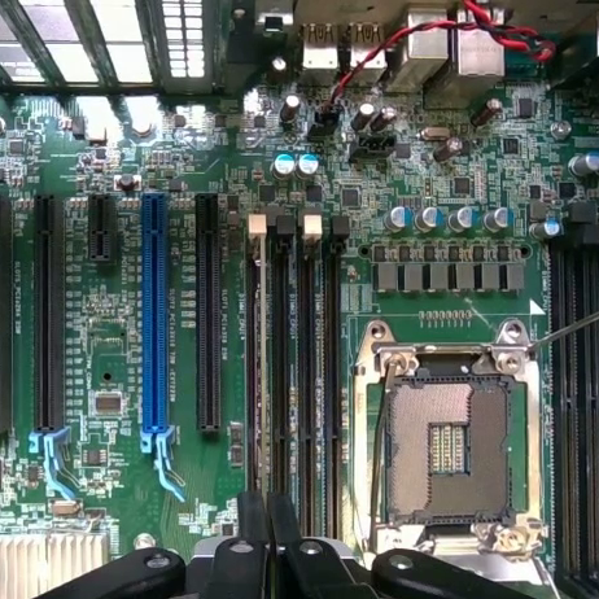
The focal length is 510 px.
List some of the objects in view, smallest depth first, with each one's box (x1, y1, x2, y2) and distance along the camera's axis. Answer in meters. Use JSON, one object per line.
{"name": "cylindrical capacitor", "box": [280, 95, 301, 123], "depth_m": 0.194}
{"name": "cylindrical capacitor", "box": [350, 102, 376, 132], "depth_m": 0.195}
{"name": "black expansion slot", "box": [34, 196, 65, 432], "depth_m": 0.195}
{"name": "cylindrical capacitor", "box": [370, 106, 397, 132], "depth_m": 0.195}
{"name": "cylindrical capacitor", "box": [433, 137, 463, 163], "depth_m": 0.196}
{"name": "cylindrical capacitor", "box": [469, 99, 503, 127], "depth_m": 0.197}
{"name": "black expansion slot", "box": [196, 193, 222, 433], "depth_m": 0.198}
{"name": "cylindrical capacitor", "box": [447, 206, 475, 233], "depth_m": 0.199}
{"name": "cylindrical capacitor", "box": [484, 207, 510, 232], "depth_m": 0.199}

